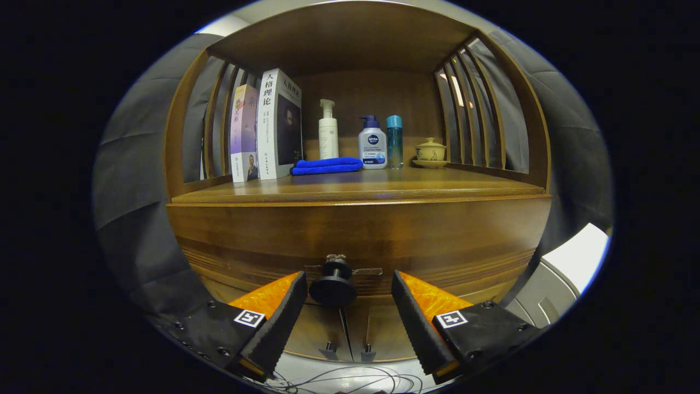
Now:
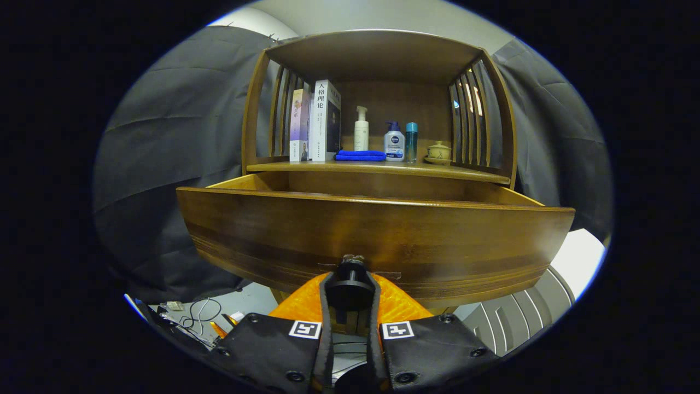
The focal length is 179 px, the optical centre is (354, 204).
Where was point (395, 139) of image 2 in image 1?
[373, 139]
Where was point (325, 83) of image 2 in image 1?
[274, 73]
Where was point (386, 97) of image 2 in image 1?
[358, 87]
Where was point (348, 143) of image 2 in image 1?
[312, 149]
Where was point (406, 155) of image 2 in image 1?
[389, 158]
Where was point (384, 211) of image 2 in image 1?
moved
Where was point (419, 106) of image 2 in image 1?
[401, 96]
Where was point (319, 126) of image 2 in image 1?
[266, 130]
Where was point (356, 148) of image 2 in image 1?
[322, 154]
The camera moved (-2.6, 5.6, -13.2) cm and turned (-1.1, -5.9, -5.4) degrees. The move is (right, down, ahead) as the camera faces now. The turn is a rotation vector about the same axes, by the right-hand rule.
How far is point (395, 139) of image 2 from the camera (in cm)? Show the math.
Match in image 1: (373, 139)
Lens distortion: too large to triangulate
Depth ≈ 47.6 cm
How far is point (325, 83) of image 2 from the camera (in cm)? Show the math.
Match in image 1: (274, 73)
Lens distortion: too large to triangulate
Depth ≈ 36.6 cm
